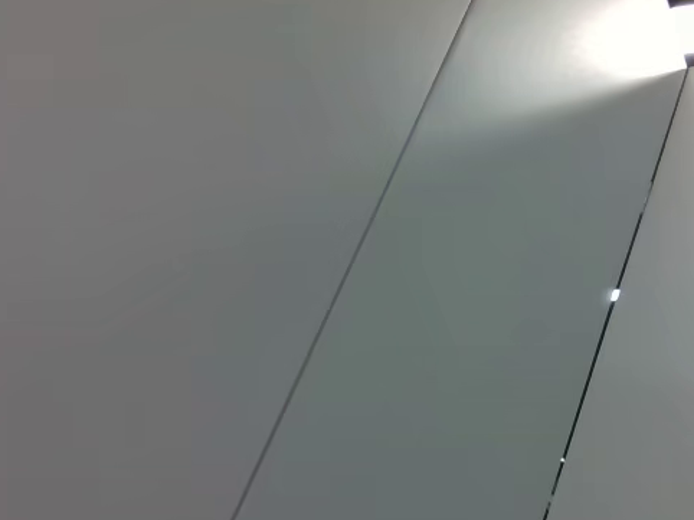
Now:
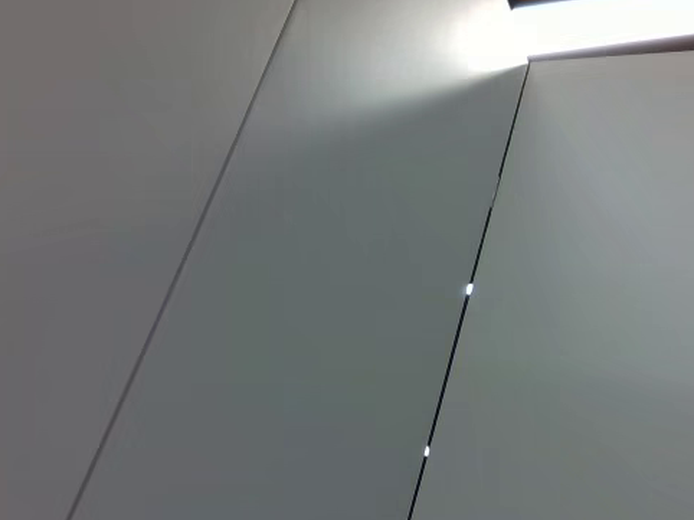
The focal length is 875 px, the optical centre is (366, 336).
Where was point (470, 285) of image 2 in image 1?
[616, 291]
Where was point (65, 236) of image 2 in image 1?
[252, 234]
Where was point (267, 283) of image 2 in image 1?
[422, 282]
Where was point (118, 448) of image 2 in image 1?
[286, 429]
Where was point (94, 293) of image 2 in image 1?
[273, 286]
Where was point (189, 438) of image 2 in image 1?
[346, 424]
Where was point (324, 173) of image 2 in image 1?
[480, 178]
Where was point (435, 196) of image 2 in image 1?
[585, 201]
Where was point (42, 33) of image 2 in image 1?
[242, 49]
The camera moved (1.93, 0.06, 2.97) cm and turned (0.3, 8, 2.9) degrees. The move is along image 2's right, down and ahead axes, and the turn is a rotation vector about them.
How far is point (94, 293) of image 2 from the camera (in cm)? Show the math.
Same point in image 1: (273, 286)
Lens distortion: small
Without the rotation = (273, 286) rotated by (-0.3, -8, -2.9) degrees = (144, 297)
Parallax in x = 144 - 94 = 50 px
Pixels from centre = 144 - 366 = -222 px
Depth = (focal length * move right - pixels from centre * move ahead) / parallax = (875 * 1.93 - (-222) * 2.97) / 50 = (1688.75 - (-659.34)) / 50 = 2348.09 / 50 = 47.0 cm
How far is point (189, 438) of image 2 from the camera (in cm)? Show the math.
Same point in image 1: (346, 424)
Lens distortion: small
Without the rotation = (346, 424) rotated by (-0.3, -8, -2.9) degrees = (227, 434)
Parallax in x = 227 - 189 = 38 px
Pixels from centre = 227 - 366 = -139 px
Depth = (focal length * move right - pixels from centre * move ahead) / parallax = (875 * 1.93 - (-139) * 2.97) / 38 = (1688.75 - (-412.83)) / 38 = 2101.58 / 38 = 55.3 cm
